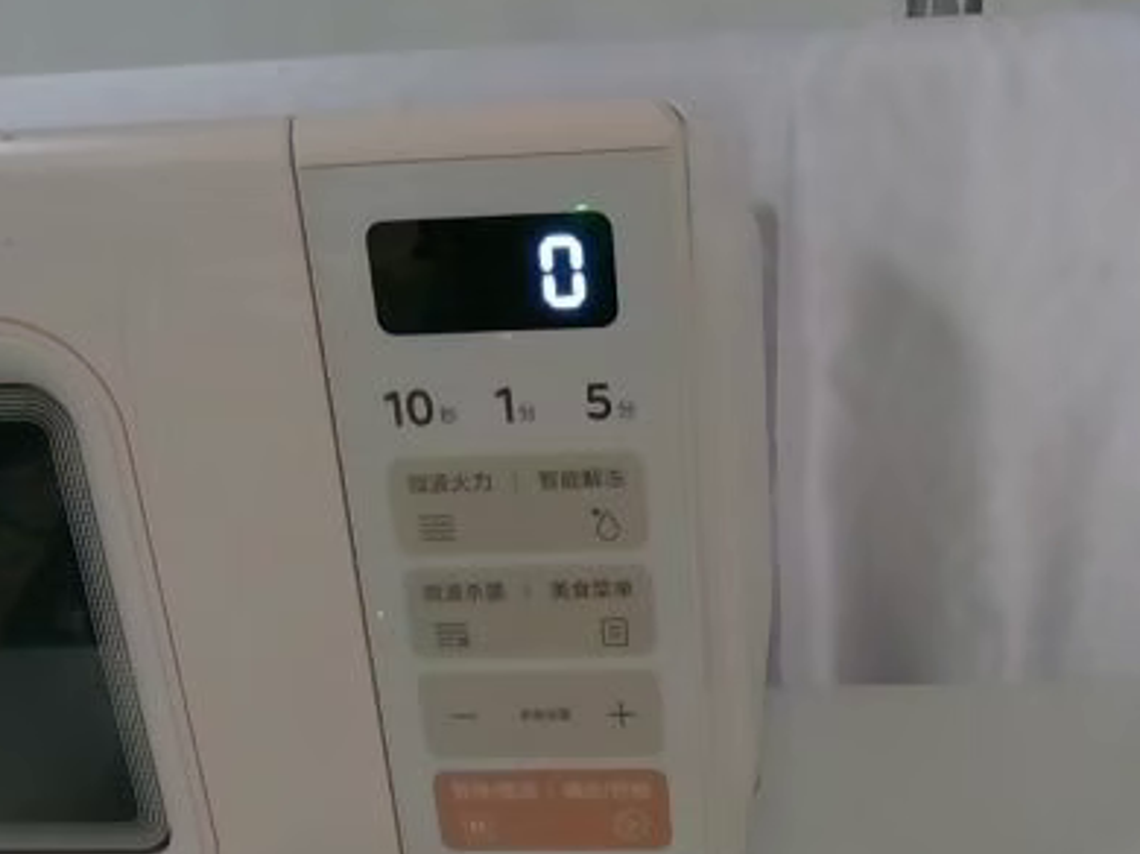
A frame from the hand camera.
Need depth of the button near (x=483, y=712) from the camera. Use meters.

That's 0.280 m.

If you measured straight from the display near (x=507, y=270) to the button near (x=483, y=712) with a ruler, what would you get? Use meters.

Estimated: 0.105 m.

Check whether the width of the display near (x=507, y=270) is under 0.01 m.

nope

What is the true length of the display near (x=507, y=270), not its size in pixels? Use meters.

Estimated 0.052 m.

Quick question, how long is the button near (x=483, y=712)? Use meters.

0.057 m end to end.

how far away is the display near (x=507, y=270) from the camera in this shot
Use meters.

Roughly 0.244 m.

